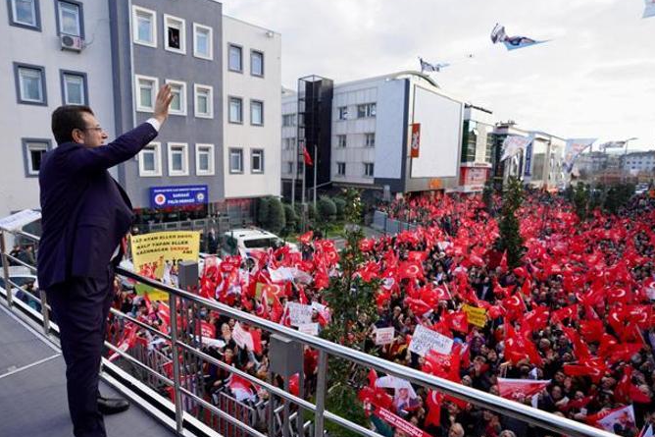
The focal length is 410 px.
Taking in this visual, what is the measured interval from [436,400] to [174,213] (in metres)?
17.7

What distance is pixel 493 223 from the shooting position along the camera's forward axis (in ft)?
63.9

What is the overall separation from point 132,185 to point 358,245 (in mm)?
14912

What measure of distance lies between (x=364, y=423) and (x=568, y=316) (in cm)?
504

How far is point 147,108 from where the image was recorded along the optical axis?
18.1 m

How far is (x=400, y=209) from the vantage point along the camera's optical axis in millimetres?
28902

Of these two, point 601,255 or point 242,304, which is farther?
point 601,255

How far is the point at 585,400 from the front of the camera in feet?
17.2

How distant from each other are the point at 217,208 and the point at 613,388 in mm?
19101

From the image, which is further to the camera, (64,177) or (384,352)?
(384,352)

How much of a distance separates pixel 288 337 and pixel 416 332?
4.27m

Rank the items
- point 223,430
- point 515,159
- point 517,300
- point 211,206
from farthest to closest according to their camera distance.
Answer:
point 515,159 > point 211,206 > point 517,300 > point 223,430

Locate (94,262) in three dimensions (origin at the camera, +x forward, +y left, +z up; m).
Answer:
(1.99, 1.15, -0.22)

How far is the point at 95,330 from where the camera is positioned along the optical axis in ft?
6.95

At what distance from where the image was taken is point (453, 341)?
20.2 feet

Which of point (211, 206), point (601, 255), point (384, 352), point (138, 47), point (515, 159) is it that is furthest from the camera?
point (515, 159)

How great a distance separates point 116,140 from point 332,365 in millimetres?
4282

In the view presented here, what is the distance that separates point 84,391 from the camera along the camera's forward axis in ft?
6.83

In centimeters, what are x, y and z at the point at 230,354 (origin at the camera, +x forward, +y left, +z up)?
(576, 137, -192)

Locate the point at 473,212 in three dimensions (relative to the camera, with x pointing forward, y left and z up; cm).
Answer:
(2717, -949, 37)

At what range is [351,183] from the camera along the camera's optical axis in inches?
1442

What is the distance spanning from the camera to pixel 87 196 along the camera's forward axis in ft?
6.62
